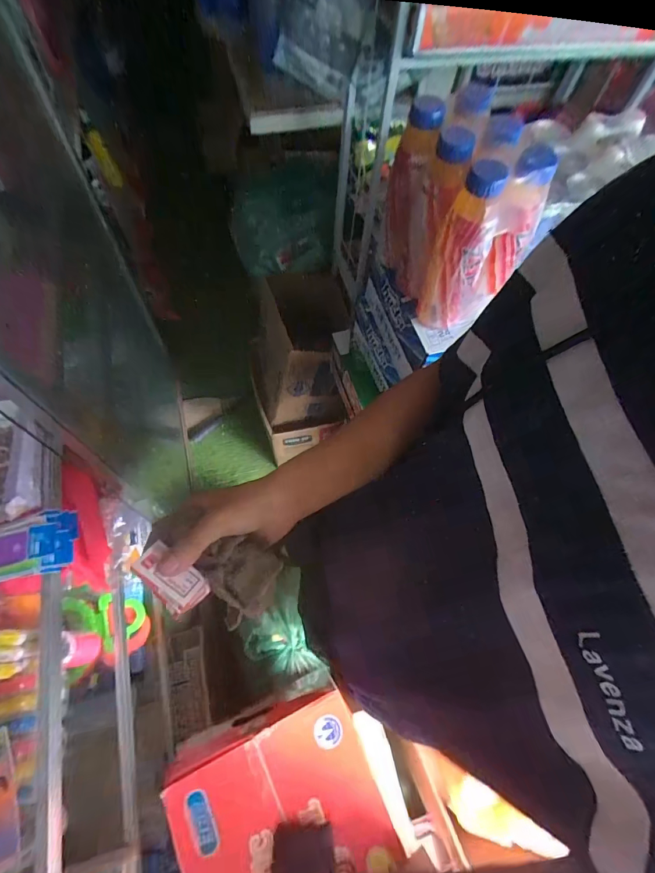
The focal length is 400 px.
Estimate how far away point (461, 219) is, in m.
0.49
